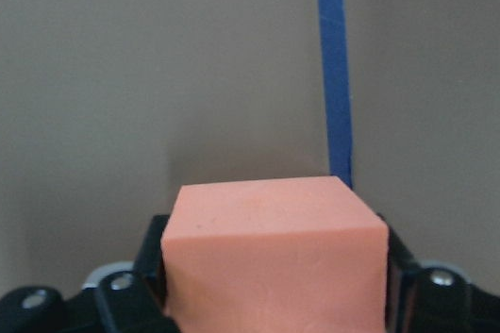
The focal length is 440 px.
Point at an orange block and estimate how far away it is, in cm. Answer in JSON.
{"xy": [275, 262], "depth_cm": 12.1}
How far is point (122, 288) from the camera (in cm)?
10.6
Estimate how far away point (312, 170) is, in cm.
17.7
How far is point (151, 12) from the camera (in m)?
0.17
